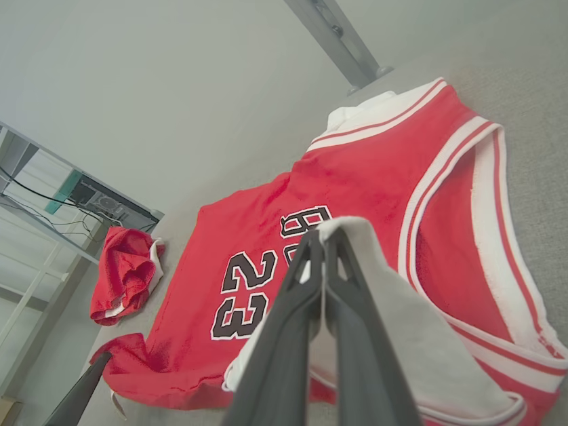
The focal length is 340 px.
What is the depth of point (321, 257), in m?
0.10
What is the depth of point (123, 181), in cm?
102.0
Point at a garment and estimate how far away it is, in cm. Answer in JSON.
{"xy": [402, 167], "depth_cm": 25.8}
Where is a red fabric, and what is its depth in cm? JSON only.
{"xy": [125, 268], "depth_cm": 44.5}
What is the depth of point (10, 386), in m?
1.50
